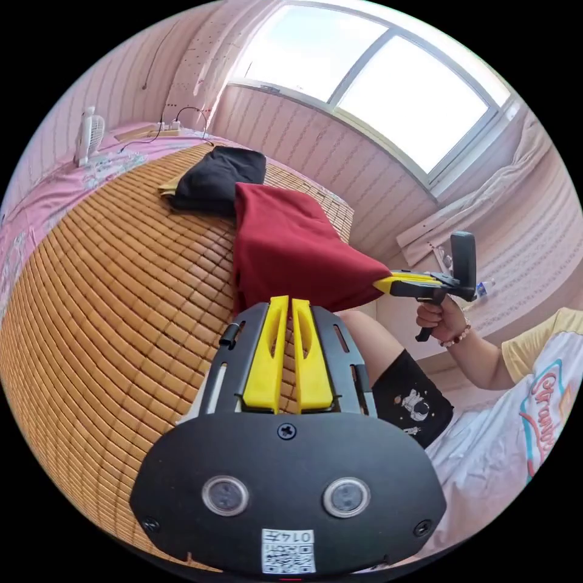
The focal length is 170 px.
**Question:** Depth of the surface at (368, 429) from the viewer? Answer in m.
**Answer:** About 0.045 metres from the camera.

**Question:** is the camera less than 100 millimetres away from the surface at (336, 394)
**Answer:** Yes.

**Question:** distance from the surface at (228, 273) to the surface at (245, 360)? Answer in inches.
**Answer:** Roughly 10.8 inches.

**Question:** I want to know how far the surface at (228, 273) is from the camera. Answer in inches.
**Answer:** I'd say 12.5 inches.

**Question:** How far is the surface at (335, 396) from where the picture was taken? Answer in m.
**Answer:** That's 0.063 metres.

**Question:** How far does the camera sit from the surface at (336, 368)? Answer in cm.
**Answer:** About 7.4 centimetres.

